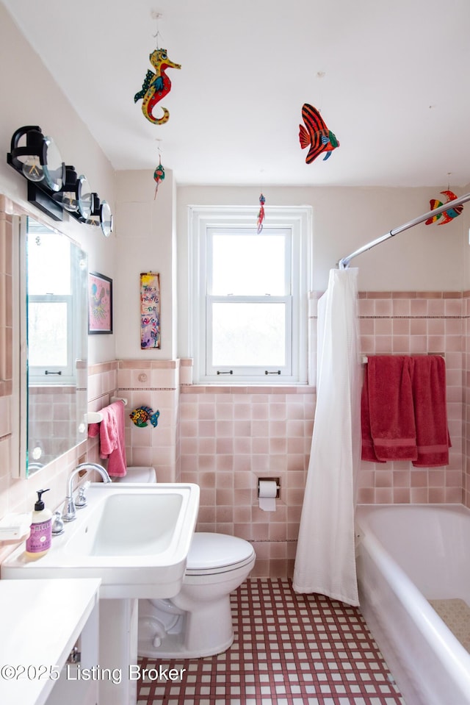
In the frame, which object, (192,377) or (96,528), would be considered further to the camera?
(192,377)

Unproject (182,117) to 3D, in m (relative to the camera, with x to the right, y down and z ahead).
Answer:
(-0.22, -0.98, 1.77)

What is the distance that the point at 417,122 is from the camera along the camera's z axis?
1809 mm

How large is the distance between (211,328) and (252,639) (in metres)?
1.64

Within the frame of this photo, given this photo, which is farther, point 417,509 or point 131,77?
point 417,509

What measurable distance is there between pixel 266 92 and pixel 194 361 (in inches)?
59.2

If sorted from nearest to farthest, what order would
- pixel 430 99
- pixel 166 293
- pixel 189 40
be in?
pixel 189 40 < pixel 430 99 < pixel 166 293

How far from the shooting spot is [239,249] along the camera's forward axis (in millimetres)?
2674

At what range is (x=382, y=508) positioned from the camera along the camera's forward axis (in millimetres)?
2453

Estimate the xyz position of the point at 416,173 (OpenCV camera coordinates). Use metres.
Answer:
(0.99, -0.98, 2.32)

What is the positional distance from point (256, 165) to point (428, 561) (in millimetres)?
2302

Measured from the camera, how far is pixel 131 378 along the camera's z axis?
2.29 m

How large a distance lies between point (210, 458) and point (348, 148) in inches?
71.0

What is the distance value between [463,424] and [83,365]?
216 centimetres

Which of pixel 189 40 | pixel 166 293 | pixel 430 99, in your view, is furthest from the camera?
pixel 166 293

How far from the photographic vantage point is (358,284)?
8.09 ft

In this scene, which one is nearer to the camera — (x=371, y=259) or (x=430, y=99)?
(x=430, y=99)

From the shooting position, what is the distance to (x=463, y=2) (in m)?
1.17

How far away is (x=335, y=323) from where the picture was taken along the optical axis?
7.14ft

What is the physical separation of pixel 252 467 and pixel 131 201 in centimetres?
164

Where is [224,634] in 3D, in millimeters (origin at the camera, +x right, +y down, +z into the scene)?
(-48, 1275, 1926)

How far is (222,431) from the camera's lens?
2.51 meters

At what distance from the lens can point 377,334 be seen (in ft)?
8.20
